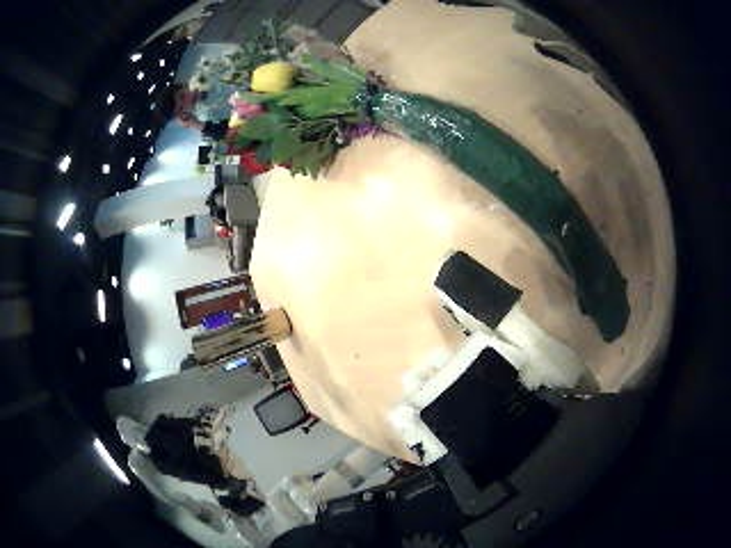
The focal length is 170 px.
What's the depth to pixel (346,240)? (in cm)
24 centimetres from the camera.
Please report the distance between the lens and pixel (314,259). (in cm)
Close to 31 centimetres.
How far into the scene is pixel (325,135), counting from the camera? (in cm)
18 centimetres, roughly.
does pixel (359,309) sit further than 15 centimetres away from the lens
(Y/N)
Y.
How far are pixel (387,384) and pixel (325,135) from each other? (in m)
About 0.36 metres, straight-line.
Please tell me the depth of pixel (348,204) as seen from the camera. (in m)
Estimated at 0.22 metres.
